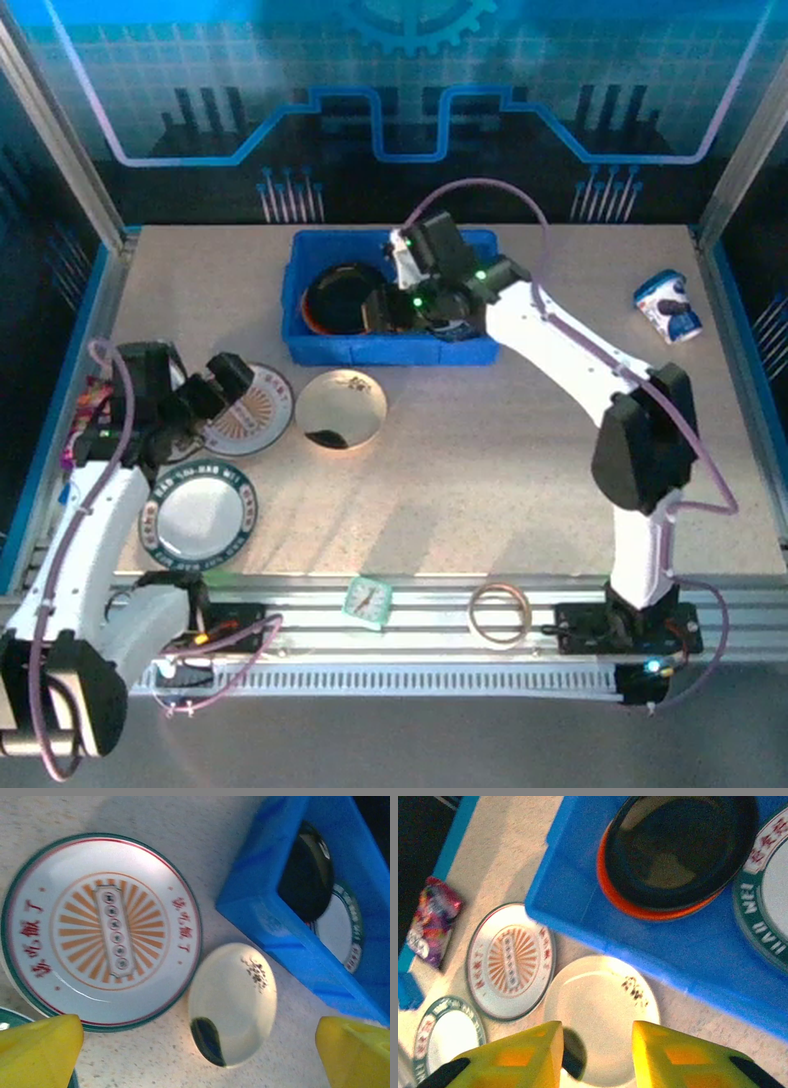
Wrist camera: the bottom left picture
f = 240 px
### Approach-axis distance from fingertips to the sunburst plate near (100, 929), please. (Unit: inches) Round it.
5 in.

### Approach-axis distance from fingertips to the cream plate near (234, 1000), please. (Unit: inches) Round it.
7 in.

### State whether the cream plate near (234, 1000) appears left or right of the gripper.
Right.

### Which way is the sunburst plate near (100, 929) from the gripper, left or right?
Left.

